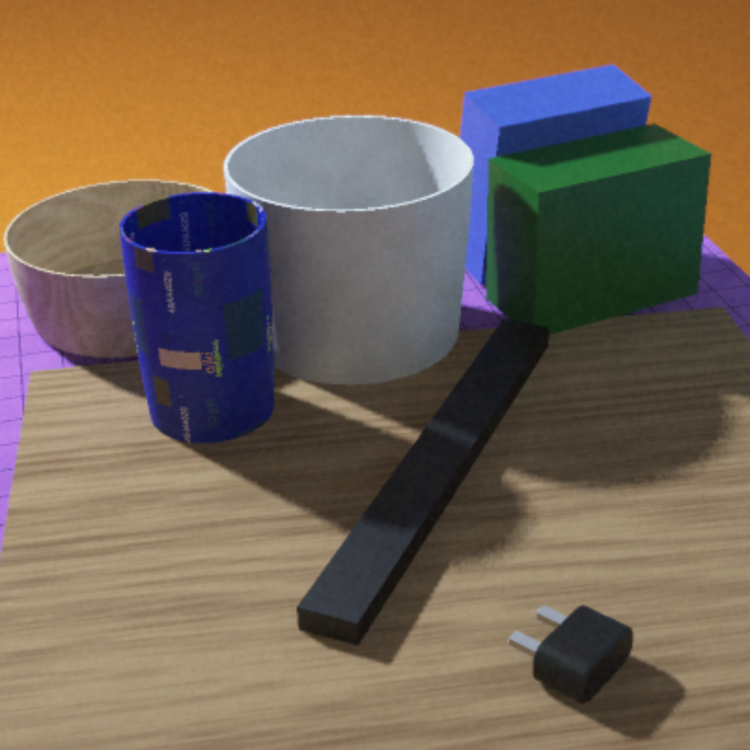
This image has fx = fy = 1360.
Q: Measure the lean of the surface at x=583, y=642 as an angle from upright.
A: 90 degrees
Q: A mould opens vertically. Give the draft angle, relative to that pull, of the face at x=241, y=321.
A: 1 degree
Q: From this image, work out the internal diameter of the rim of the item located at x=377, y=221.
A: 5.8 inches
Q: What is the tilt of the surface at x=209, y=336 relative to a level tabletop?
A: 89 degrees
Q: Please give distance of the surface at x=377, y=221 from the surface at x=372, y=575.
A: 8.4 inches
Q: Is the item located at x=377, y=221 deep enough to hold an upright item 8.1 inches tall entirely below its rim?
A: No
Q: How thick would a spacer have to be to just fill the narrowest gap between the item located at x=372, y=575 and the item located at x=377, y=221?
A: 0.9 inches
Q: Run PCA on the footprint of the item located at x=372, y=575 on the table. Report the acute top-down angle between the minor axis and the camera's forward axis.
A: 66 degrees
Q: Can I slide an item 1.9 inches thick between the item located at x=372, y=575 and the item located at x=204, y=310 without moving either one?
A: Yes
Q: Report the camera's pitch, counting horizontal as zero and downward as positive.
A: 31 degrees
